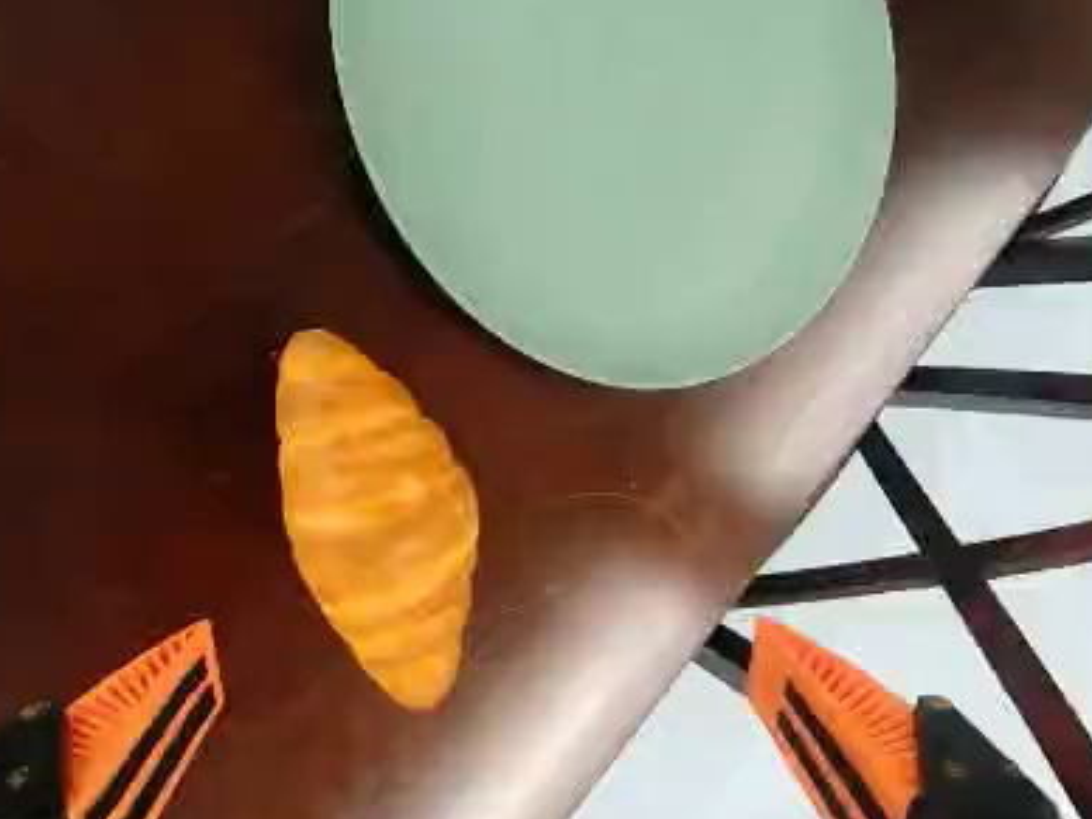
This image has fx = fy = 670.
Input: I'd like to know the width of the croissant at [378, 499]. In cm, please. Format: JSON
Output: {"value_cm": 6.5}
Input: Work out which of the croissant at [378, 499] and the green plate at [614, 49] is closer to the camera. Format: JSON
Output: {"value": "croissant"}
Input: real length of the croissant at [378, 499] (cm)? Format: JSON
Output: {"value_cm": 12.2}
